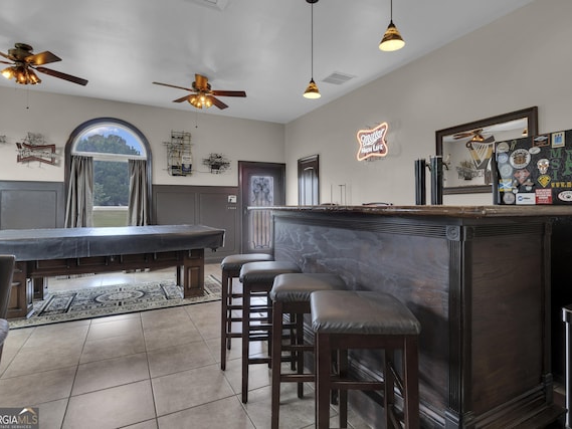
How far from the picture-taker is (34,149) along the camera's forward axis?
5505 millimetres

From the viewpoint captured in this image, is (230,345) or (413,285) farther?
(230,345)

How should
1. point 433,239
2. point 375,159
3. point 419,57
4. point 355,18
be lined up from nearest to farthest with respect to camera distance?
point 433,239, point 355,18, point 419,57, point 375,159

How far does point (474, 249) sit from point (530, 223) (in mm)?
478

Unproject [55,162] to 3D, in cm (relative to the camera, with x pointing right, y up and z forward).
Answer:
(-408, 93, 565)

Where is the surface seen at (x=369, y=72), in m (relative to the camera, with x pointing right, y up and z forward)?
(1.25, 2.12, 4.59)

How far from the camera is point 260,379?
86.5 inches

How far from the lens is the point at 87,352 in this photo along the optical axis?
2.65 meters

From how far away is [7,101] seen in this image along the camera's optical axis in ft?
17.6

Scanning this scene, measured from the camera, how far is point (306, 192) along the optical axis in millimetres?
6801

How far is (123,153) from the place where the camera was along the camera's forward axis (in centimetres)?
621

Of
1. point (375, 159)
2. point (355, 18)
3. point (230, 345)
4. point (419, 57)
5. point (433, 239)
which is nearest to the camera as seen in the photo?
point (433, 239)

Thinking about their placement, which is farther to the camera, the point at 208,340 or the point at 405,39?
the point at 405,39

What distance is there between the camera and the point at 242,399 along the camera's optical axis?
193cm

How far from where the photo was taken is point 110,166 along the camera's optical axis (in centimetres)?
625

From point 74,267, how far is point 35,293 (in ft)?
3.35

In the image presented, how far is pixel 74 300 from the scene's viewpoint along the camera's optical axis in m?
4.06

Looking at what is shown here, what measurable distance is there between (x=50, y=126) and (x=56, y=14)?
2896mm

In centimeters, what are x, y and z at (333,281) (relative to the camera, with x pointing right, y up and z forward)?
(27, -39, 177)

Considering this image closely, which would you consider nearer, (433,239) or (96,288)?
(433,239)

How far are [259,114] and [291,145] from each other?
3.42ft

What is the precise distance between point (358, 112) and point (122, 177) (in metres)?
4.76

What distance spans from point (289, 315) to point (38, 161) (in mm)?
5450
